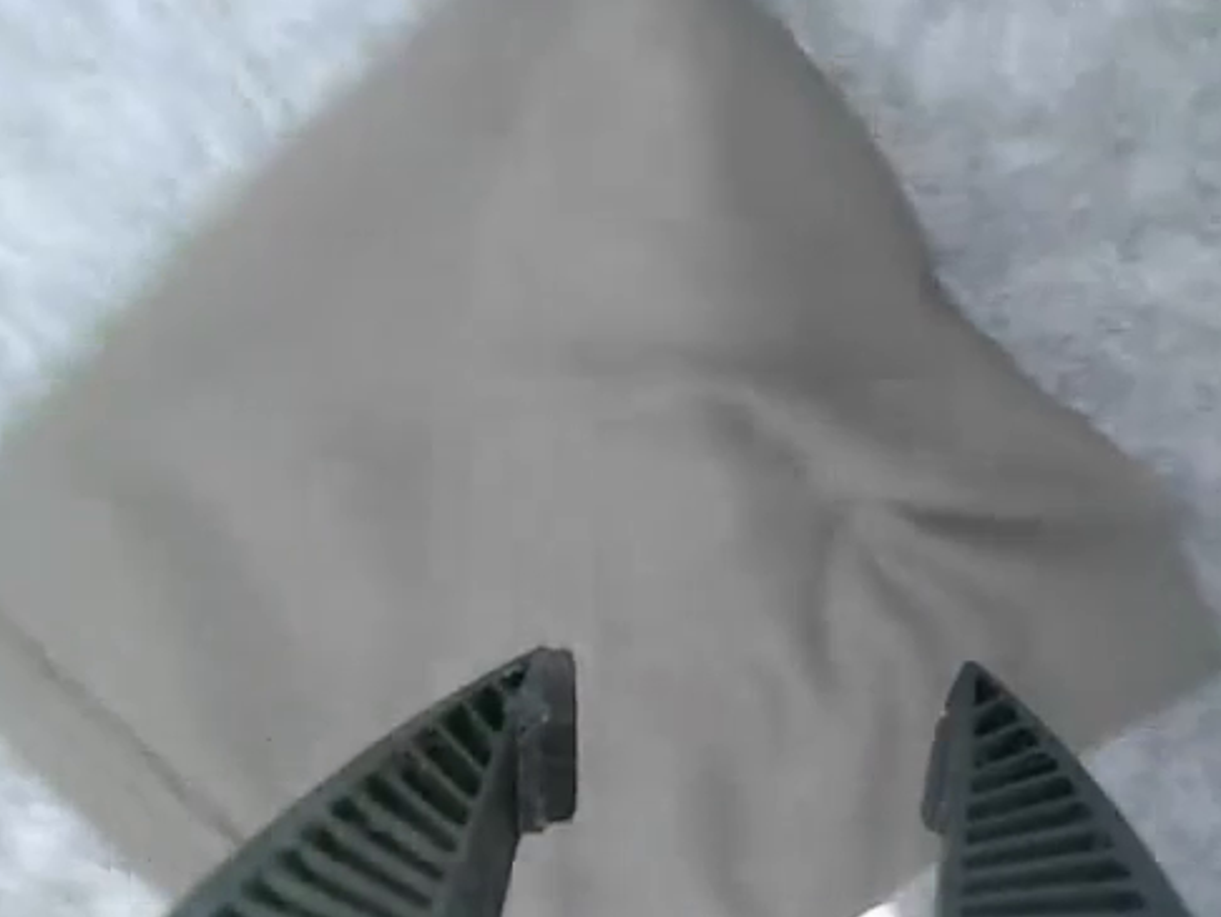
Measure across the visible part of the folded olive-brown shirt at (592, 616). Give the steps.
True size: about 18.0 cm
Endpoints: (226, 202), (856, 913)
Size in pixels = sqrt((856 - 226)^2 + (913 - 202)^2) = 950 px
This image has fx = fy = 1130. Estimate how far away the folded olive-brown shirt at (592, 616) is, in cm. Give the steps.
Distance from the camera = focal length * true size / size in pixels = 1130 * 18.0 / 950 = 21.4 cm
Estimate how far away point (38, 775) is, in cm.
22.6
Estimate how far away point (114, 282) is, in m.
0.206
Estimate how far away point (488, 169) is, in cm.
19.9
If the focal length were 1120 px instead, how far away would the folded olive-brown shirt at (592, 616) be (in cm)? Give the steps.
Distance from the camera = focal length * true size / size in pixels = 1120 * 18.0 / 950 = 21.2 cm
